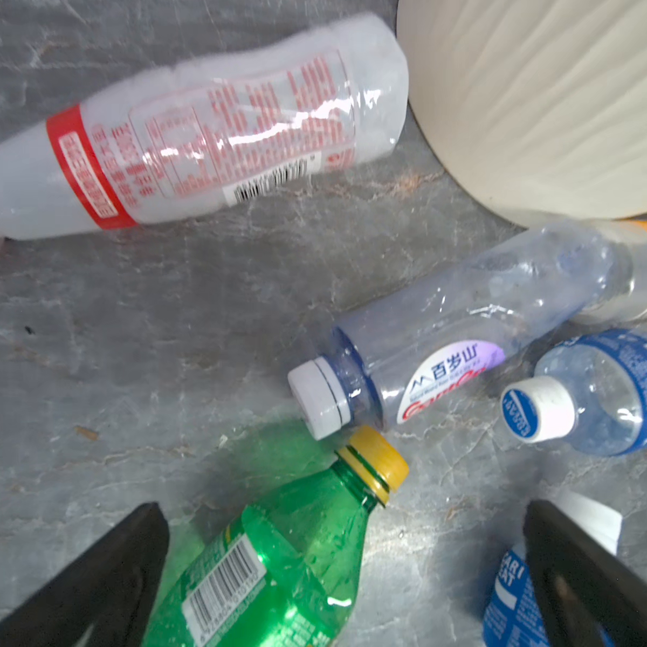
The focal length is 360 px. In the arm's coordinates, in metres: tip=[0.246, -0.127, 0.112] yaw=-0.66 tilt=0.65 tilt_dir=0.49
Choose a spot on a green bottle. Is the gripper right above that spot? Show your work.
Green bottle: pixel (278, 559)
Going straight down, the gripper lands at: (275, 446)
Offset right in the image ≈ -0.007 m
Offset up in the image ≈ -0.029 m
Image right, in the arm's axes = (cos(yaw), sin(yaw)) = (cos(-0.66), sin(-0.66)) = (0.790, -0.613)
Image up, in the arm's axes = (-sin(yaw), cos(yaw)) = (0.613, 0.790)
Move = offset right * image right + offset up * image up = -0.007 * (0.790, -0.613) + (-0.029) * (0.613, 0.790) = (-0.023, -0.019) m
New position = tip + move = (0.246, -0.127) + (-0.023, -0.019) = (0.223, -0.146) m
Distance to move = sqrt((-0.023)^2 + (-0.019)^2) = 0.030 m
Lined up (within 0.02 m)? 0.030 >= 0.02, so no
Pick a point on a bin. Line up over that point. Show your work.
Bin: pixel (626, 101)
Going straight down, the gripper lands at: (275, 446)
Offset right in the image ≈ 0.112 m
Offset up in the image ≈ 0.131 m
Image right, in the arm's axes = (cos(yaw), sin(yaw)) = (cos(-0.66), sin(-0.66)) = (0.790, -0.613)
Image up, in the arm's axes = (-sin(yaw), cos(yaw)) = (0.613, 0.790)
Move = offset right * image right + offset up * image up = 0.112 * (0.790, -0.613) + 0.131 * (0.613, 0.790) = (0.169, 0.035) m
New position = tip + move = (0.246, -0.127) + (0.169, 0.035) = (0.415, -0.092) m
Distance to move = sqrt(0.169^2 + 0.035^2) = 0.173 m
Lined up before moving (within 0.02 m)? 0.173 >= 0.02, so no
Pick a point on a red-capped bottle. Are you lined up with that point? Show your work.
Red-capped bottle: pixel (178, 146)
Going straight down, the gripper lands at: (275, 446)
Offset right in the image ≈ -0.048 m
Offset up in the image ≈ 0.117 m
Image right, in the arm's axes = (cos(yaw), sin(yaw)) = (cos(-0.66), sin(-0.66)) = (0.790, -0.613)
Image up, in the arm's axes = (-sin(yaw), cos(yaw)) = (0.613, 0.790)
Move = offset right * image right + offset up * image up = -0.048 * (0.790, -0.613) + 0.117 * (0.613, 0.790) = (0.034, 0.122) m
New position = tip + move = (0.246, -0.127) + (0.034, 0.122) = (0.280, -0.005) m
Distance to move = sqrt(0.034^2 + 0.122^2) = 0.127 m
Lined up (within 0.02 m)? 0.127 >= 0.02, so no
